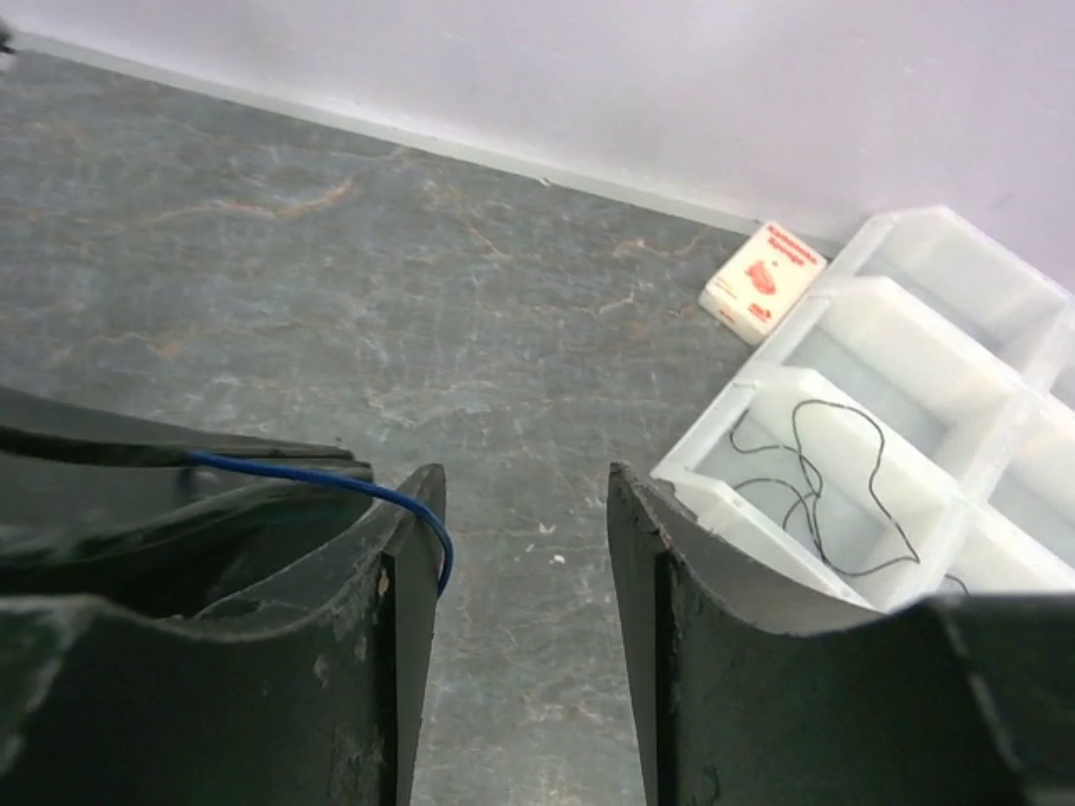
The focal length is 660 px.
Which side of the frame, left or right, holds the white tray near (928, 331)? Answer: right
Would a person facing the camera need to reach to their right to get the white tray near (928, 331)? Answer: no
